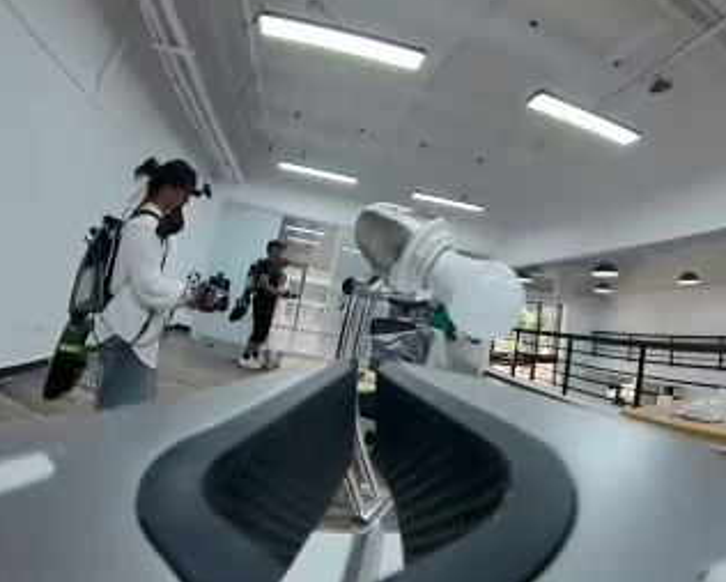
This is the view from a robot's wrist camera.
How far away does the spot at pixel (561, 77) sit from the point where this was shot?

About 9.2 feet.

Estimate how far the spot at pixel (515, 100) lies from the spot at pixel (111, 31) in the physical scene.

About 13.9 feet.

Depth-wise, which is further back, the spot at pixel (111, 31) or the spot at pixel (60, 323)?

The spot at pixel (60, 323).

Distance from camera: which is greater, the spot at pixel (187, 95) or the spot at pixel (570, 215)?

The spot at pixel (570, 215).

